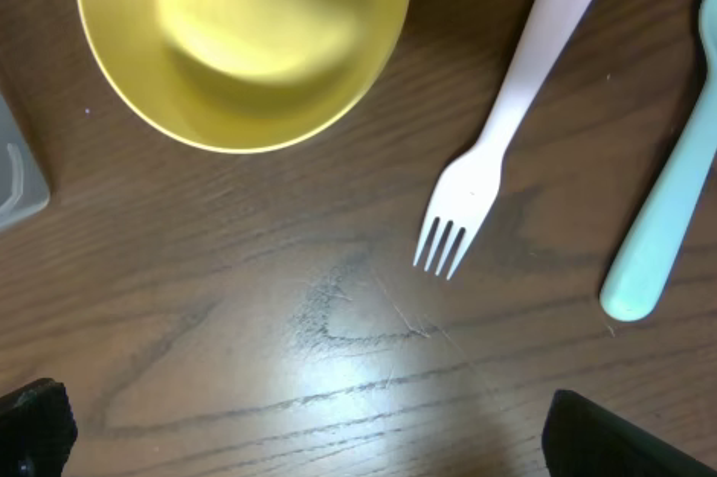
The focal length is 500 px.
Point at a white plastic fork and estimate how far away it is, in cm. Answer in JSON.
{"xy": [466, 191], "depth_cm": 21.5}
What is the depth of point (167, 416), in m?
0.270
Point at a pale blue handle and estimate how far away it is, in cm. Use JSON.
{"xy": [635, 282], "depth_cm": 21.1}
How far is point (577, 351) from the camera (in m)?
0.229
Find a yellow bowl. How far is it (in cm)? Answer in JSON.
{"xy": [241, 55], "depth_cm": 21.7}
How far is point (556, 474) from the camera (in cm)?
9.1
